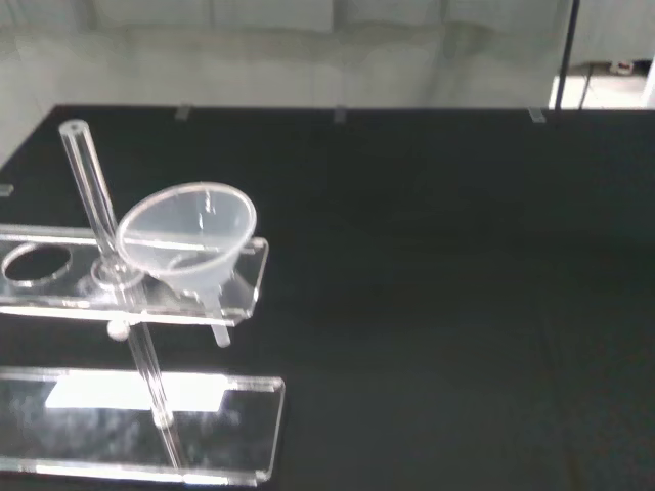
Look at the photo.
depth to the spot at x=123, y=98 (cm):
139.4
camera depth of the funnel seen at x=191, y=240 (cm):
43.0
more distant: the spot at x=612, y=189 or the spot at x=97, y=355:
spot at x=612, y=189
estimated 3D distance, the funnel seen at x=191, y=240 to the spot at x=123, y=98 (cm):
108.0
